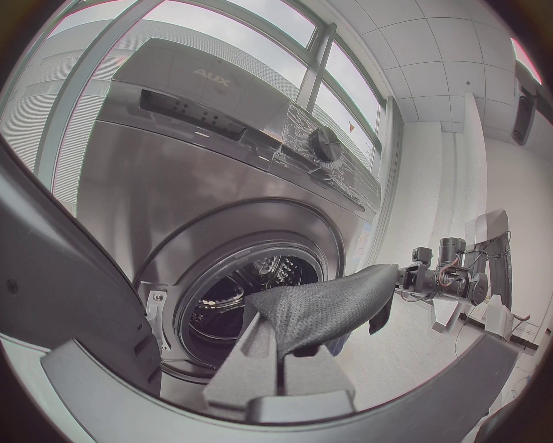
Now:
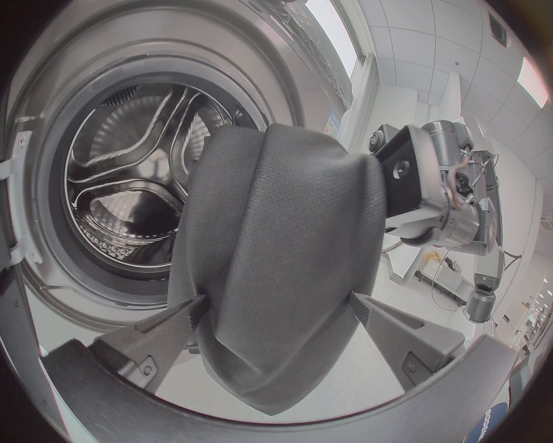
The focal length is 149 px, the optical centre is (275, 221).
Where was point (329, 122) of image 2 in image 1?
[362, 232]
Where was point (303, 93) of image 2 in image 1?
[343, 229]
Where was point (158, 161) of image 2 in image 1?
hidden
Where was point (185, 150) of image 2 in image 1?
hidden
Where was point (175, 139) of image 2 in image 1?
hidden
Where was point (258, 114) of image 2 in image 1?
[313, 260]
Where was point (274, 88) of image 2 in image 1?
[323, 237]
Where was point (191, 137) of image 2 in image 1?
hidden
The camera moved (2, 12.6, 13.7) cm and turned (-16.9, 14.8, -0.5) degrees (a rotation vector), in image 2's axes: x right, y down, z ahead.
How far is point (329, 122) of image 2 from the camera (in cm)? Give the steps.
In image 1: (362, 232)
Lens distortion: too large to triangulate
Depth ≈ 27.3 cm
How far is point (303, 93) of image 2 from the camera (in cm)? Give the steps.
In image 1: (343, 229)
Lens distortion: too large to triangulate
Depth ≈ 19.1 cm
